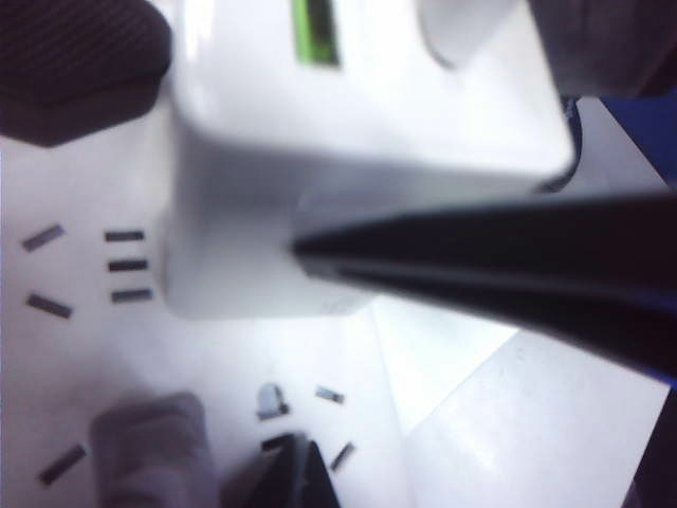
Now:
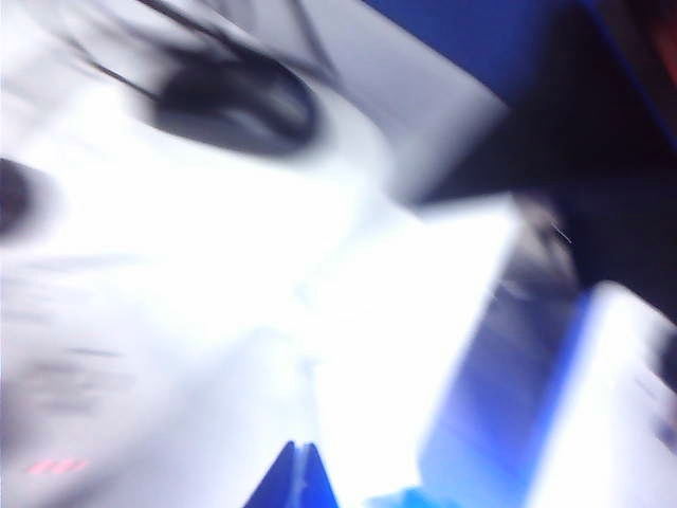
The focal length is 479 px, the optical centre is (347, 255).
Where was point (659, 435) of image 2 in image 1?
out of view
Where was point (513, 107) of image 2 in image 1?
moved
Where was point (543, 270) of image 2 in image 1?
out of view
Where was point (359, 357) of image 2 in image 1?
[532, 444]
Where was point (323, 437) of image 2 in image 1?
out of view
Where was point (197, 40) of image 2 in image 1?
out of view
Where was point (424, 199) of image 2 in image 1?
moved
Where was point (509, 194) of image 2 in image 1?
moved
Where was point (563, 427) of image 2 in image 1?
out of view
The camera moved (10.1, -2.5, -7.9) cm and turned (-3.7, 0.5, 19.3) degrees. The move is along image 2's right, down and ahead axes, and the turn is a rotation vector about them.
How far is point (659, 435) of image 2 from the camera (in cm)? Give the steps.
In image 1: out of view, so can't triangulate
Estimated depth ~ 37.1 cm
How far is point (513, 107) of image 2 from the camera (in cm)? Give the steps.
In image 1: it moved, so can't triangulate
Estimated depth ~ 13.7 cm
